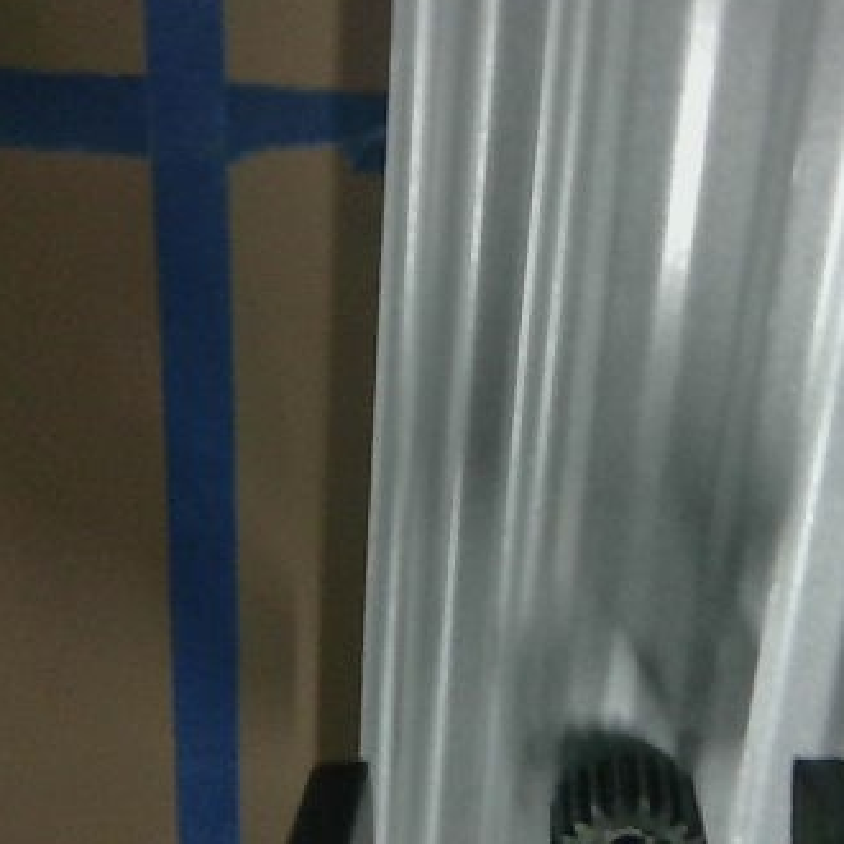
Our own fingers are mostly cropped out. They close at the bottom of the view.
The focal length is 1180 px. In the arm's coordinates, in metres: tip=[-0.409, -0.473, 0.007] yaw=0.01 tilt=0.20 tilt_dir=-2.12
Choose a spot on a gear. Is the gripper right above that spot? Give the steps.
Gear: pixel (625, 819)
Spot straight below the gripper: (581, 832)
Gap right in the picture ≈ 0.006 m
Gap up in the picture ≈ 0.003 m
Picture right, in the arm's axes = (cos(yaw), sin(yaw)) = (cos(0.01), sin(0.01)) = (1.000, 0.010)
Picture up, in the arm's axes = (-sin(yaw), cos(yaw)) = (-0.010, 1.000)
Move = gap right × picture right + gap up × picture up = 0.006 × (1.000, 0.010) + 0.003 × (-0.010, 1.000) = (0.006, 0.003) m
Goal = tip + move = (-0.409, -0.473) + (0.006, 0.003) = (-0.403, -0.470) m
Length of the move = √(0.006² + 0.003²) = 0.007 m
Lined up (within 0.02 m)? 0.007 < 0.02, so yes
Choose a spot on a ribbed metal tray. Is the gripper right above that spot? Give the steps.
Ribbed metal tray: pixel (840, 369)
Spot straight below the gripper: (581, 832)
Gap right in the picture ≈ 0.032 m
Gap up in the picture ≈ 0.063 m
Picture right, in the arm's axes = (cos(yaw), sin(yaw)) = (cos(0.01), sin(0.01)) = (1.000, 0.010)
Picture up, in the arm's axes = (-sin(yaw), cos(yaw)) = (-0.010, 1.000)
Move = gap right × picture right + gap up × picture up = 0.032 × (1.000, 0.010) + 0.063 × (-0.010, 1.000) = (0.031, 0.063) m
Goal = tip + move = (-0.409, -0.473) + (0.031, 0.063) = (-0.378, -0.410) m
Length of the move = √(0.031² + 0.063²) = 0.070 m
Lined up (within 0.02 m)? 0.070 ≥ 0.02, so no
